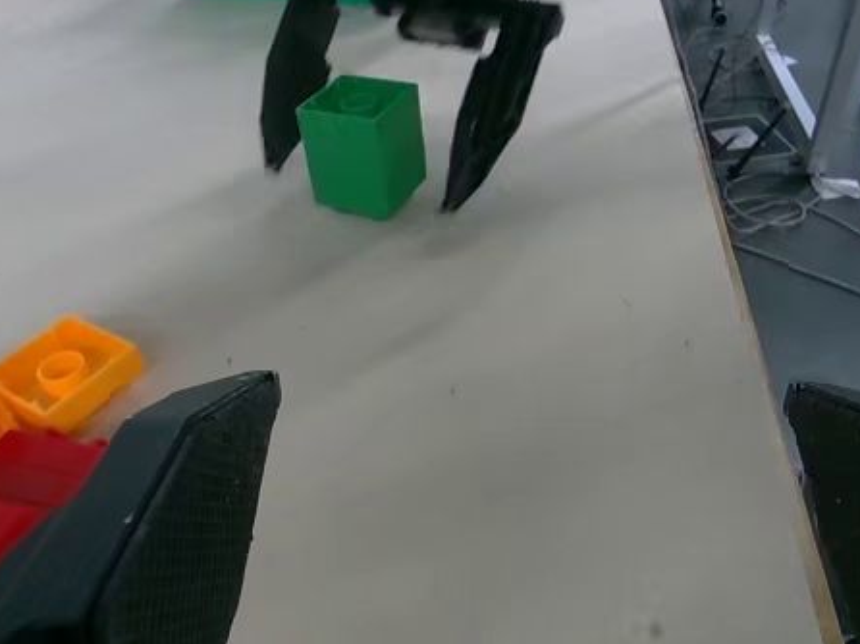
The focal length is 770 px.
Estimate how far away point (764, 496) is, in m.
0.187
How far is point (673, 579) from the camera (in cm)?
17.0
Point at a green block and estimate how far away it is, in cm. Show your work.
Position in the image: (361, 135)
Endpoints: (355, 78), (370, 216)
Apparent size = √((370 - 355)² + (216 - 78)²) = 139 px
Physical size ≈ 5.4 cm
Depth = focal length × physical size / apparent size = 770 × 5.4 / 139 = 29.9 cm
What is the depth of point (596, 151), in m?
0.320
